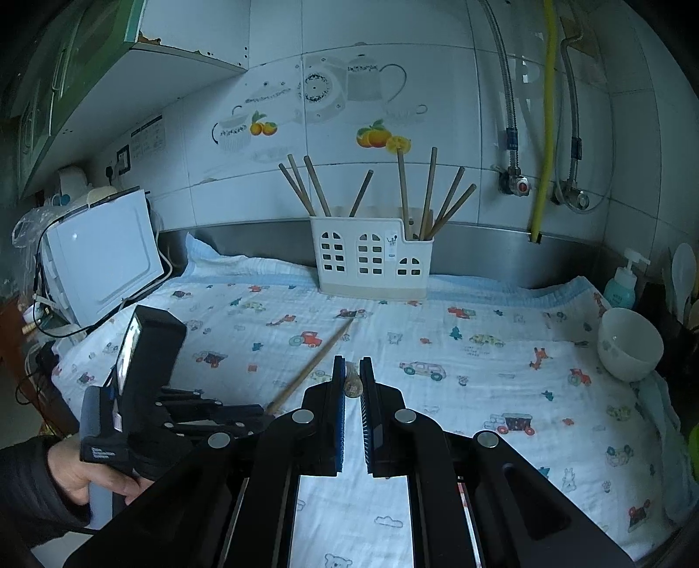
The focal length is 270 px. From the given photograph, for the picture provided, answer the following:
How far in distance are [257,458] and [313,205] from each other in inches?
20.32

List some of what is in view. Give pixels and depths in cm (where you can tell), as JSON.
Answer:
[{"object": "white house-shaped utensil holder", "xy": [371, 258], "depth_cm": 41.6}, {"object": "white appliance", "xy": [101, 262]}, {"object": "white bowl", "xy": [629, 345]}, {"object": "soap bottle", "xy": [623, 284]}]

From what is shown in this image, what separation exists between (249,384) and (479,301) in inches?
14.99

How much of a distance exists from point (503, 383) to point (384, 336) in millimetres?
170

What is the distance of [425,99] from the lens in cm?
36.9

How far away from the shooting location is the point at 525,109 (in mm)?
322

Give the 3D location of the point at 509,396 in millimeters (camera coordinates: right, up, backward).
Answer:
(180, -112, -248)

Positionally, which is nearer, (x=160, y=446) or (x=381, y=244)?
(x=160, y=446)

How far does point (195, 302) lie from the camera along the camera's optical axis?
1.562ft

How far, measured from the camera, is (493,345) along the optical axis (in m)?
0.33

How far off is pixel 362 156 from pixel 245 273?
0.34 m

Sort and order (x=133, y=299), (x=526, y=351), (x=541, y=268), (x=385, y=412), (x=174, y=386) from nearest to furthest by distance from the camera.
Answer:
(x=385, y=412) → (x=174, y=386) → (x=526, y=351) → (x=541, y=268) → (x=133, y=299)

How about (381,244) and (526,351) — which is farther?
(381,244)

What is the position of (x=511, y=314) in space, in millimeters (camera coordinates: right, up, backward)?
(269, -29, -384)

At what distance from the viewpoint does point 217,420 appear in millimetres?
192

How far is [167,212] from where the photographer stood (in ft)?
1.97

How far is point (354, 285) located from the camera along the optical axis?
45.1 cm

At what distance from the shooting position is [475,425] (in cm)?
22.5
